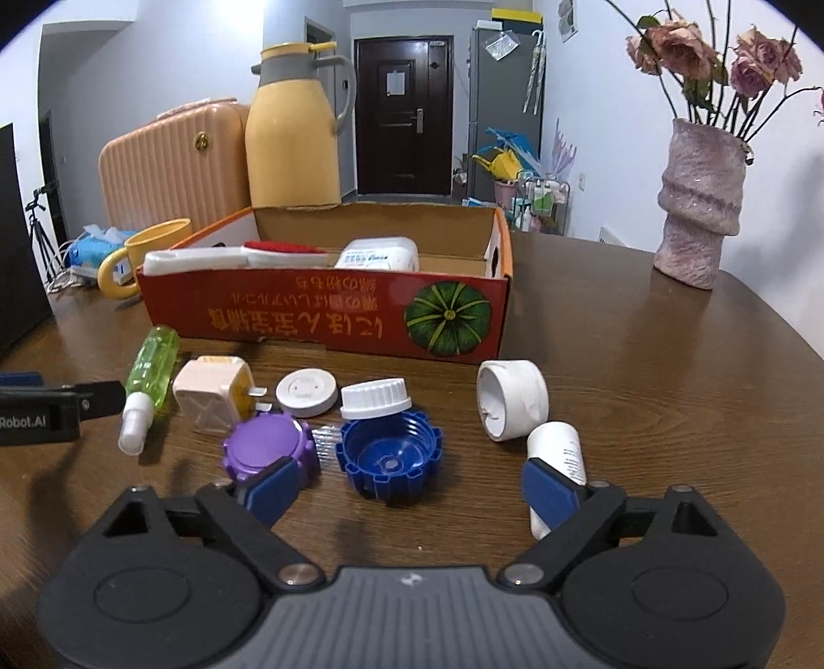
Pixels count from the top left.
**Question:** Hey, how wide's the white disc?
**Answer:** Approximately 3.9 cm.

**Question:** How far does the camera sit from the blue cap seen at column 389, row 458?
**Answer:** 19.7 cm.

**Question:** How far is the purple cap seen at column 269, row 448 from me, looking through this camera?
**Answer:** The depth is 18.8 cm.

**Question:** Depth-wise, which is further back, the white disc or the white screw cap seen at column 373, row 400?
**Answer:** I'd go with the white disc.

**Question:** Please compare the cream plug adapter and the red cardboard box and say which is nearer to the camera.
**Answer:** The nearer one is the cream plug adapter.

